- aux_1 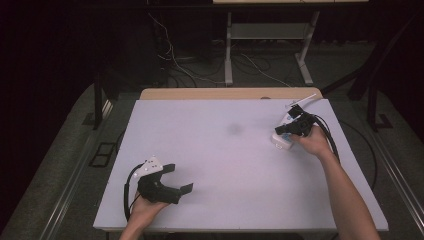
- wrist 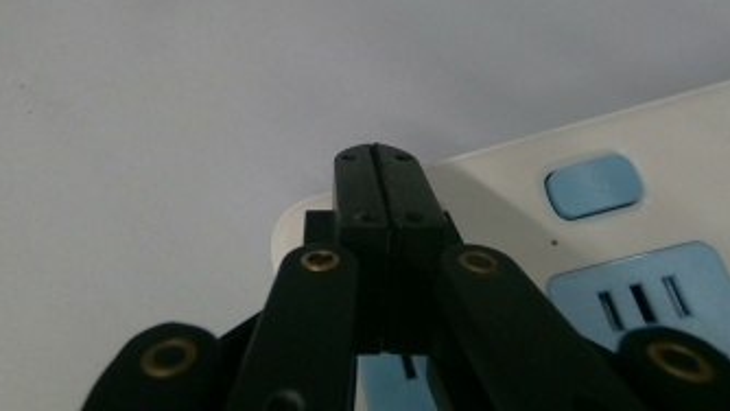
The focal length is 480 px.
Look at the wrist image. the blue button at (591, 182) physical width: 1.2 cm.
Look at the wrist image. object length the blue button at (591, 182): 1.9 cm.
